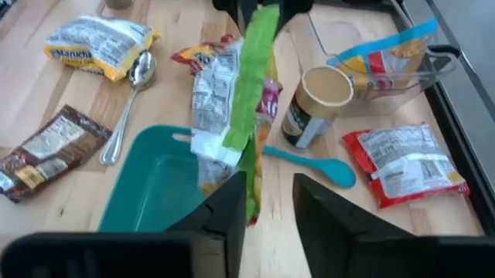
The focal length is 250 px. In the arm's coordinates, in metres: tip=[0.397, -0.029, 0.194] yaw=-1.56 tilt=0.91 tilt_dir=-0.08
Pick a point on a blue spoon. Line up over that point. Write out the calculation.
Blue spoon: pixel (313, 164)
Going straight down, the gripper lands at: (233, 249)
Offset right in the image ~ 0.104 m
Offset up in the image ~ 0.108 m
Image right, in the arm's axes = (cos(yaw), sin(yaw)) = (cos(-1.56), sin(-1.56)) = (0.011, -1.000)
Image up, in the arm's axes = (-sin(yaw), cos(yaw)) = (1.000, 0.011)
Move = offset right * image right + offset up * image up = 0.104 * (0.011, -1.000) + 0.108 * (1.000, 0.011) = (0.109, -0.103) m
New position = tip + move = (0.397, -0.029) + (0.109, -0.103) = (0.506, -0.132) m
Length of the move = sqrt(0.109**2 + (-0.103)**2) = 0.150 m
Lined up to begin with (within 0.02 m)? 0.150 >= 0.02, so no
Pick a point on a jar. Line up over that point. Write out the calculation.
Jar: pixel (315, 106)
Going straight down, the gripper lands at: (233, 249)
Offset right in the image ~ 0.074 m
Offset up in the image ~ 0.128 m
Image right, in the arm's axes = (cos(yaw), sin(yaw)) = (cos(-1.56), sin(-1.56)) = (0.011, -1.000)
Image up, in the arm's axes = (-sin(yaw), cos(yaw)) = (1.000, 0.011)
Move = offset right * image right + offset up * image up = 0.074 * (0.011, -1.000) + 0.128 * (1.000, 0.011) = (0.129, -0.073) m
New position = tip + move = (0.397, -0.029) + (0.129, -0.073) = (0.526, -0.102) m
Length of the move = sqrt(0.129**2 + (-0.073)**2) = 0.148 m
Lined up to begin with (within 0.02 m)? 0.148 >= 0.02, so no
